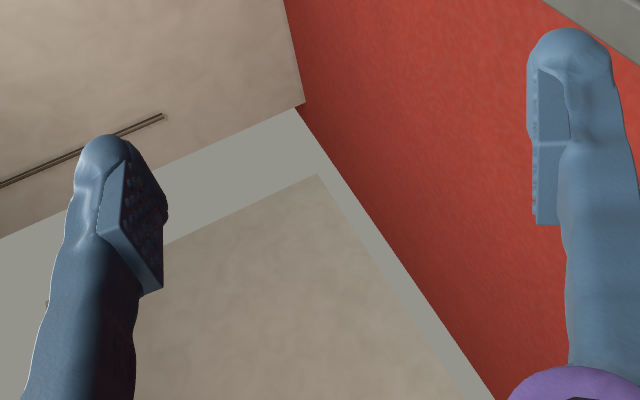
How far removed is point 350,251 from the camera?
6.789 meters

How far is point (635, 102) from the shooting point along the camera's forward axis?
5.356 feet

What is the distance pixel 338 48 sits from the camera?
13.561 ft

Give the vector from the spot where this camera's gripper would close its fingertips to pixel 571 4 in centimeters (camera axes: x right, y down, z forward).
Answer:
(22.8, -16.0, 32.1)

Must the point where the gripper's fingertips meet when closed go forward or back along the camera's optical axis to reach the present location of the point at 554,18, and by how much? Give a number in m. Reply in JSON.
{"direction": "forward", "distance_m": 1.660}

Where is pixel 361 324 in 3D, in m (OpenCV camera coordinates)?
(0.514, 1.541, 6.168)

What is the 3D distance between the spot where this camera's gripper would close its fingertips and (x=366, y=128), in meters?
4.328

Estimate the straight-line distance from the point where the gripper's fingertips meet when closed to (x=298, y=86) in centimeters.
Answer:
597.0

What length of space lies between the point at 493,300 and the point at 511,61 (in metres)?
1.913

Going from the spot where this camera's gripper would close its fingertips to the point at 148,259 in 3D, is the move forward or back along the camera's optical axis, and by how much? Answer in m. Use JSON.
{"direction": "back", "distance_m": 0.018}

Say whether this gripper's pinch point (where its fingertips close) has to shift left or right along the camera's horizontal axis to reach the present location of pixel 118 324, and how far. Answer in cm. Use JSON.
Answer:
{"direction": "left", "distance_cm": 4.2}

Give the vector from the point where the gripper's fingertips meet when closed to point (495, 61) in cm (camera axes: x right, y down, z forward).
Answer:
(78.4, -60.1, 209.7)

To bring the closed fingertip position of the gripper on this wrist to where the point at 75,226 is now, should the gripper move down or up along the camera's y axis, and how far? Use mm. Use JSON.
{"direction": "down", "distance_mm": 25}

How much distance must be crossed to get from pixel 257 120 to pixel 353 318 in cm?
272.0

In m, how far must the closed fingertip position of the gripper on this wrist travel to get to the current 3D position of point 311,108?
6.016

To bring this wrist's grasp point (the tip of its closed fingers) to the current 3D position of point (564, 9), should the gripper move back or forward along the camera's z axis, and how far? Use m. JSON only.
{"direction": "forward", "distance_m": 0.331}

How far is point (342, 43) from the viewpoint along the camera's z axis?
3.989 metres

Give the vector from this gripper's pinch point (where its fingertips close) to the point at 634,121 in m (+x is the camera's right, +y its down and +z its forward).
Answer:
(1.053, -0.244, 1.536)

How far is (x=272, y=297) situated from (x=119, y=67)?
336.9cm

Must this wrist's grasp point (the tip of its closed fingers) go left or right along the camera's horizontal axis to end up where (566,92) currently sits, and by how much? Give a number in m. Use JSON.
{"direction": "right", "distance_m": 0.048}
